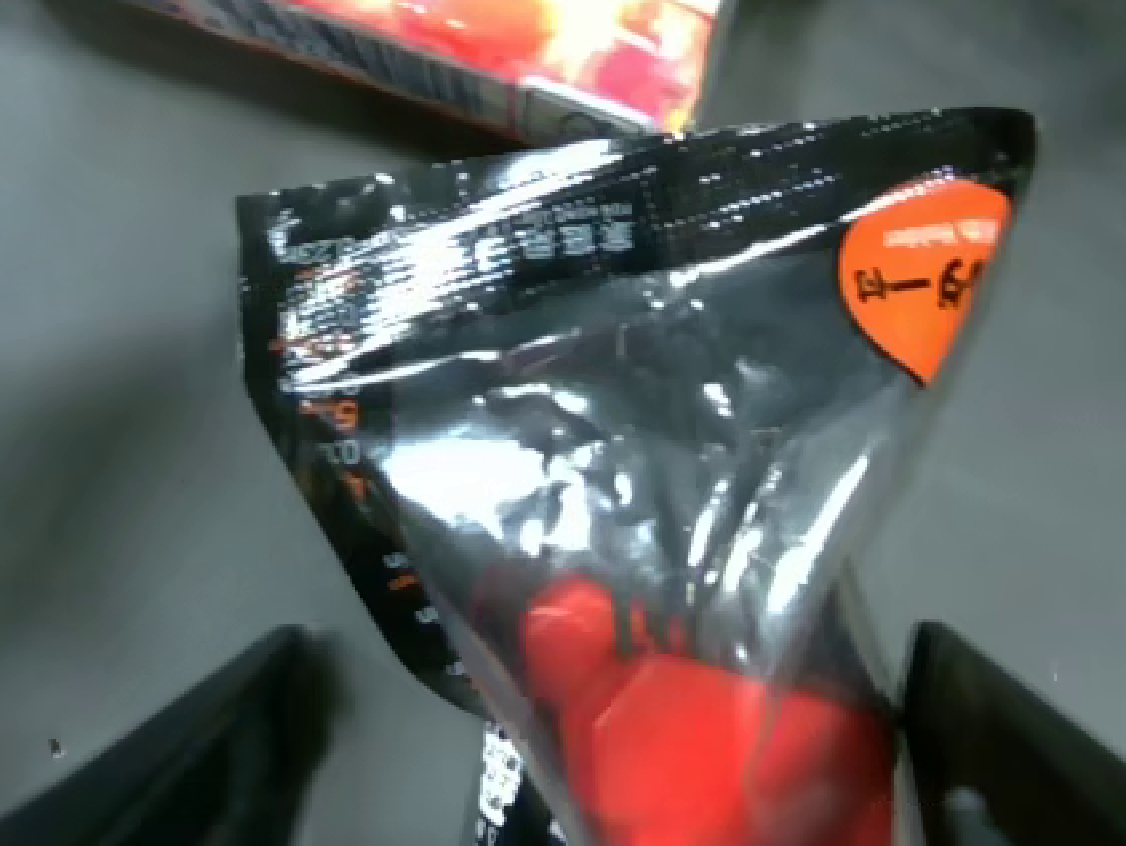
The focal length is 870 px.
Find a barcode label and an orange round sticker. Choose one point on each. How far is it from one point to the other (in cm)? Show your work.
Barcode label: at (233, 9), depth ~ 7.8 cm
Orange round sticker: at (921, 236), depth ~ 7.8 cm
Difference across the image ~ 6.6 cm
Depth difference = 7.8 - 7.8 = 0.0 cm
Total distance = sqrt(difference across the image**2 + depth difference**2) = sqrt(6.6**2 + 0.0**2) = 6.6 cm
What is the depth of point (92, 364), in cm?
9.5
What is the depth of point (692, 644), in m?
0.071
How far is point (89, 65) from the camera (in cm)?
9.4
